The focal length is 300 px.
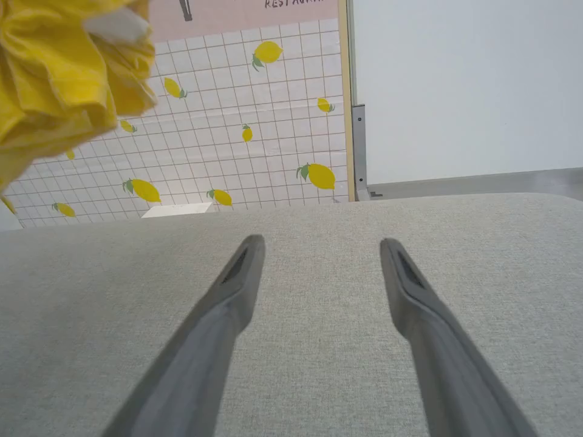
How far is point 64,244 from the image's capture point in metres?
0.445

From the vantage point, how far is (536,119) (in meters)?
0.953

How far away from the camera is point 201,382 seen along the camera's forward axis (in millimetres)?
65

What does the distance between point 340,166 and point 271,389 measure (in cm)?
79.0

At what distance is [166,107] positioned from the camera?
890mm

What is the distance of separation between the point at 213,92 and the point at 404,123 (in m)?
0.633

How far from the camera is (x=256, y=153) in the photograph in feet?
3.061

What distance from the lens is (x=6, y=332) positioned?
0.950ft

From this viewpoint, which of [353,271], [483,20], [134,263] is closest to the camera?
[353,271]

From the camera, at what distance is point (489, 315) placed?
221 mm

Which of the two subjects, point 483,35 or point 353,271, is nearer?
point 353,271

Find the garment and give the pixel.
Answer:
(36, 78)

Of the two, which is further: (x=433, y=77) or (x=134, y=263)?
(x=433, y=77)

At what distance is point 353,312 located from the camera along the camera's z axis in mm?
246

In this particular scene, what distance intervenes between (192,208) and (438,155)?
88.9 centimetres

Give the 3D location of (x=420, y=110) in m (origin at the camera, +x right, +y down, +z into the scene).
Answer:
(0.440, -0.370, 0.984)

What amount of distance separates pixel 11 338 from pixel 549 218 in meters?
0.582

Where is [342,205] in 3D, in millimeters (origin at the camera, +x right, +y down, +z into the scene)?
(76, -19, 436)
